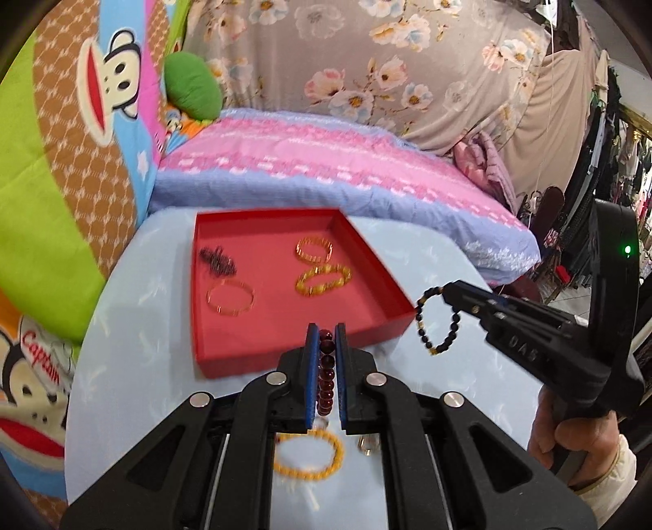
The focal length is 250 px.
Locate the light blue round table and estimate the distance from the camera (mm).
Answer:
(122, 367), 187 mm

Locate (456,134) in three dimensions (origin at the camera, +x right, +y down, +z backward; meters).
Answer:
(0.704, -0.702, -1.088)

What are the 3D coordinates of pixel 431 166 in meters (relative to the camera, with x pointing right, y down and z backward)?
(0.475, -0.442, -1.002)

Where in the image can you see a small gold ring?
(369, 442)

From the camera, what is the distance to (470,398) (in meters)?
0.249

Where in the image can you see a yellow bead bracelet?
(308, 453)

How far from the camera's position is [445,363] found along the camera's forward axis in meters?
0.287

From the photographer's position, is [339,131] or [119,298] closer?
[119,298]

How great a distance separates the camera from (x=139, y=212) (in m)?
0.358

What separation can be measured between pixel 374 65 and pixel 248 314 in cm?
120.5

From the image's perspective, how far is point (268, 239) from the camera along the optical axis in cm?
39.9

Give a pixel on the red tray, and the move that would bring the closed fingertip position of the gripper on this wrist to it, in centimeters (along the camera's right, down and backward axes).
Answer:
(272, 335), offset (-6.1, 4.5, -14.2)

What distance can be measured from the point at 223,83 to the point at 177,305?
107.1 cm

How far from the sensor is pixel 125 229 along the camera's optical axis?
0.305 meters

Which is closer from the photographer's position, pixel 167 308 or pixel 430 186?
pixel 167 308

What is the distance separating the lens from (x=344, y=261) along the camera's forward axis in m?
0.397

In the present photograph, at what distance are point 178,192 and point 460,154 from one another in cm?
131.1

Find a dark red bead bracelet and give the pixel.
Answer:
(326, 375)

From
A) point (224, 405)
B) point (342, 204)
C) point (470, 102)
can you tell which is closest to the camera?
point (224, 405)

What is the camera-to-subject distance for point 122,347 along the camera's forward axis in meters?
0.202

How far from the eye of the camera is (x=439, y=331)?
0.328 metres

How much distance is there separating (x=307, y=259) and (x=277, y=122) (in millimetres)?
815
